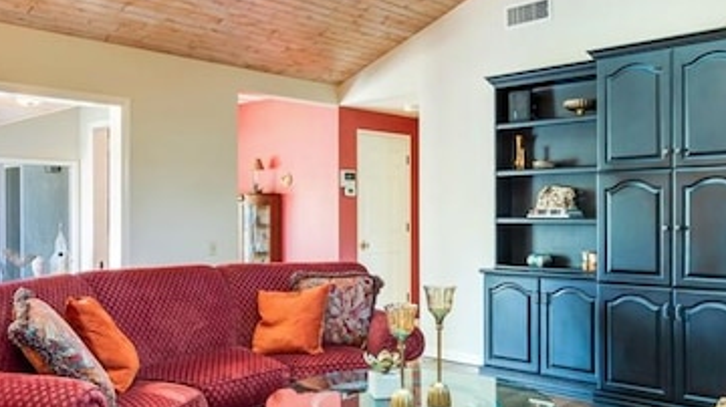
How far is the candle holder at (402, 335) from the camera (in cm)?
285.4
